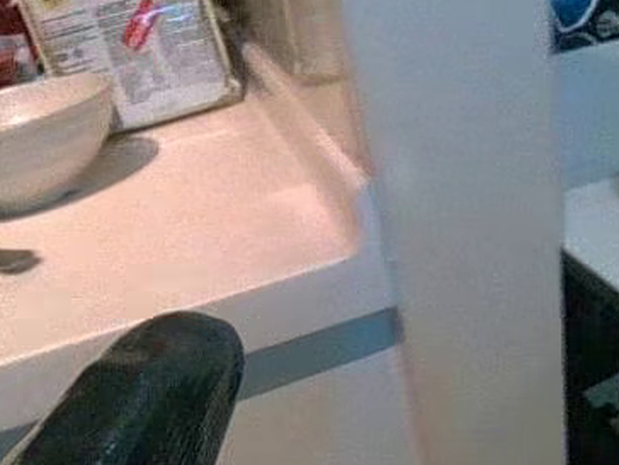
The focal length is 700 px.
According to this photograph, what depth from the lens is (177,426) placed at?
0.257ft

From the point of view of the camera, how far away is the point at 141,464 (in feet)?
0.23

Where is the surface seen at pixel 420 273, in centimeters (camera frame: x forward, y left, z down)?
(34.5, -5.6, 2.1)

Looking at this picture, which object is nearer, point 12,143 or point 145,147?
point 12,143

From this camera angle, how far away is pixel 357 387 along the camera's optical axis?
0.36m

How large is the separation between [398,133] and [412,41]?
0.04 metres

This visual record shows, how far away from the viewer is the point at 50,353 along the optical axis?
12.51 inches

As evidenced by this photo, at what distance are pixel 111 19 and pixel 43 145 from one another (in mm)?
174

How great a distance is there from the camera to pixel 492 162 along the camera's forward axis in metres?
0.33

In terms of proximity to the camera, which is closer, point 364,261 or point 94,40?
point 364,261

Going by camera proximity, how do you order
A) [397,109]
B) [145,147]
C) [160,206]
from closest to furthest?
1. [397,109]
2. [160,206]
3. [145,147]

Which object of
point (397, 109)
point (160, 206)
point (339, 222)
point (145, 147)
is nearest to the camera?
point (397, 109)

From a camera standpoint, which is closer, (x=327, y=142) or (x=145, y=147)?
(x=327, y=142)

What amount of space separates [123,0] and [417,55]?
0.38 metres

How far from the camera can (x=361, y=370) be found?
362mm

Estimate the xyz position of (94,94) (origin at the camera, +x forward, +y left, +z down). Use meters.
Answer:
(0.495, 0.142, -0.091)

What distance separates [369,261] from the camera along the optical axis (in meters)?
0.34

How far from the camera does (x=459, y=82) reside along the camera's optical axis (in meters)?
0.31

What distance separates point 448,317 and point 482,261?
3.5cm

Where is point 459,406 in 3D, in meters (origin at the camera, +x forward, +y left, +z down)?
(0.387, -0.086, 0.100)

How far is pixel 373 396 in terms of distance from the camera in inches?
14.57

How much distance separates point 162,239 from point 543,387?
0.24 metres

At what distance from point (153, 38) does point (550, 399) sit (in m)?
0.44
